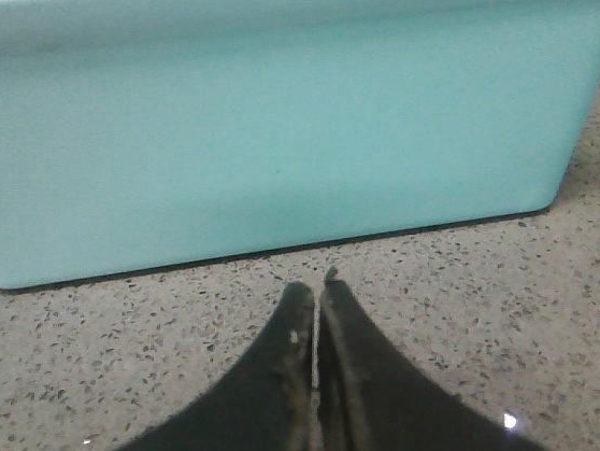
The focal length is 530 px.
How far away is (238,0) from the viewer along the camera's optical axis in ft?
0.439

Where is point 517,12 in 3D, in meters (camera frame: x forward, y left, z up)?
(0.147, -0.062, 0.060)

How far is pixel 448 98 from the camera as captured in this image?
164 mm

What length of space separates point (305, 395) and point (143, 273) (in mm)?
142

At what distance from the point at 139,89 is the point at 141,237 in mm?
56

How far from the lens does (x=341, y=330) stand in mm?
90

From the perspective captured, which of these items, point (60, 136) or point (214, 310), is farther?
point (214, 310)

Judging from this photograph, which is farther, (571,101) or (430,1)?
(571,101)

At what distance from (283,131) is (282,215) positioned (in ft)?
0.118

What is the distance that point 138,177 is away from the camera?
0.546ft

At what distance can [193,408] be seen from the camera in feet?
0.213

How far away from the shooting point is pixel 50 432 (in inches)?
6.04

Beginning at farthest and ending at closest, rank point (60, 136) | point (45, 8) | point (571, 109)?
point (571, 109)
point (60, 136)
point (45, 8)

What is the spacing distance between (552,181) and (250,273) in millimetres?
118

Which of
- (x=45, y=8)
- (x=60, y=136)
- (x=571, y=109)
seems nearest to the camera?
(x=45, y=8)

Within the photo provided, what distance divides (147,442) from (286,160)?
12.4 centimetres

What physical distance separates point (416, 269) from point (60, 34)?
137 millimetres

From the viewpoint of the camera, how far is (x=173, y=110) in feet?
0.501

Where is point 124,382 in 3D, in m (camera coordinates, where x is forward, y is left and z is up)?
(0.165, 0.053, -0.047)

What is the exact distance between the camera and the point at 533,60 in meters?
0.159

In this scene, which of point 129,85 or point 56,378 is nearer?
point 129,85

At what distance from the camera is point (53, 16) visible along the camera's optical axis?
0.430 ft

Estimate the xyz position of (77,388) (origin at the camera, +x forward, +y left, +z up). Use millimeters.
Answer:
(164, 66, -48)
